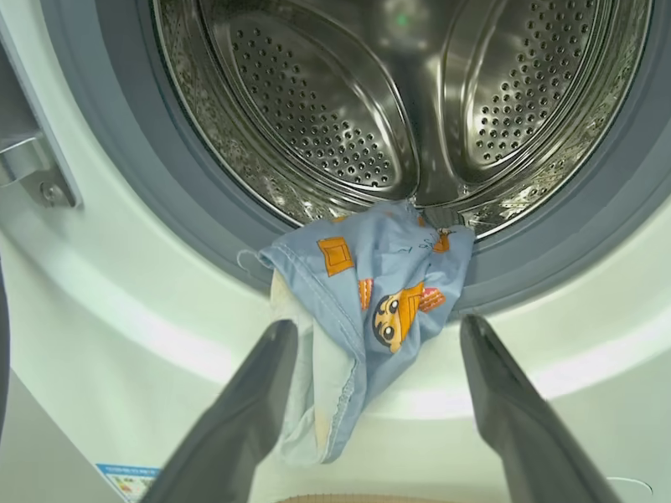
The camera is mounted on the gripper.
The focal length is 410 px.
> How far apart, point to point, are the drum at (x=325, y=91) and point (x=240, y=29) (m)? Tell me briefly.
Straight line: 0.118 metres.
> Distance of the drum at (x=325, y=91) from the lens (m)? Tell me briefly.
Depth: 0.526 metres.
> How far back from the lens is point (x=211, y=383) (m)? Tell me briefly.
Roughly 0.296 metres from the viewpoint.
> How do point (x=193, y=186) and point (x=240, y=29) compare, which is closer to the camera? Answer in a sentence.
That would be point (x=193, y=186).
